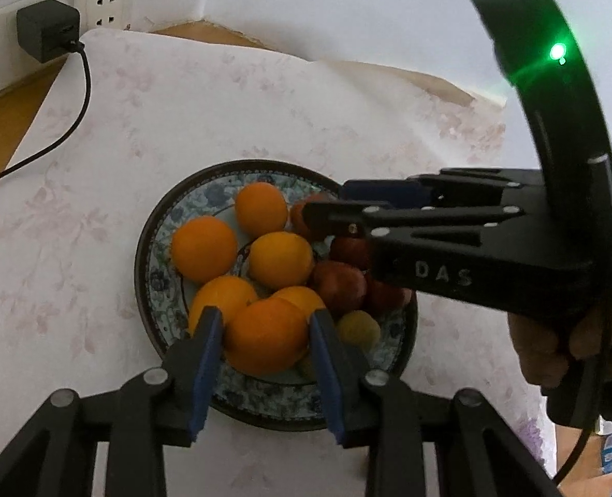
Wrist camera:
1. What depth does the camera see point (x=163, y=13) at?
~30.9 centimeters.
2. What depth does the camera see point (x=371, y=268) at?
~11.2 centimeters.
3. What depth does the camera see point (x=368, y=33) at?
~32.4 centimeters.
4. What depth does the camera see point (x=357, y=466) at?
~15.0 centimeters.
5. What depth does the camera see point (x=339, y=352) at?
~9.5 centimeters.
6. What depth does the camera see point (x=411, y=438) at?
~5.9 centimeters.
